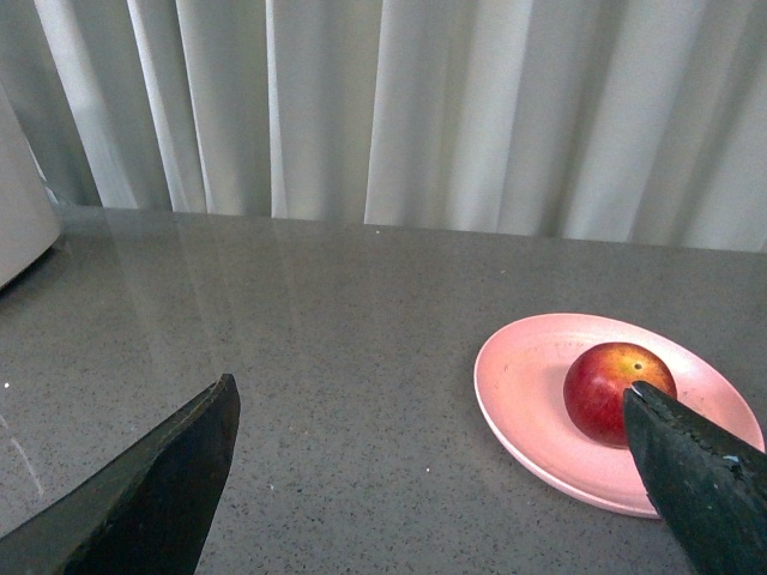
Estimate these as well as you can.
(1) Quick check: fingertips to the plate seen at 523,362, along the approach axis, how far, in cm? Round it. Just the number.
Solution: 29
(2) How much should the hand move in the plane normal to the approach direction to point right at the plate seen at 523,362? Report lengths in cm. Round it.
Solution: right 13, down 22
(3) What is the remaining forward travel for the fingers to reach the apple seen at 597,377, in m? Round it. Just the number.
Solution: 0.21
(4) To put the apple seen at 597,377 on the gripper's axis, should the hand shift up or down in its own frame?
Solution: down
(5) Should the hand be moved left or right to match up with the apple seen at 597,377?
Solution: right
